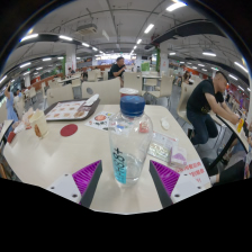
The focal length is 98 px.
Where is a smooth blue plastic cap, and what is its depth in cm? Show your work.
Pixel: (133, 105)
Edges: (121, 106), (144, 106)
Size in pixels = 144 - 121 = 23 px
Actual size ≈ 2.9 cm
Distance = focal length * actual size / size in pixels = 98 * 2.9 / 23 = 12.4 cm
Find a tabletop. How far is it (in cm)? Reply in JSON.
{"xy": [67, 152], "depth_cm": 28.9}
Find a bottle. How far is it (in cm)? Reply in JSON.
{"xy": [128, 137], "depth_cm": 12.2}
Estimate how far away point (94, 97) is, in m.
0.62
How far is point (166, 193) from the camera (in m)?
0.07
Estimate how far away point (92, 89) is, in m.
0.77
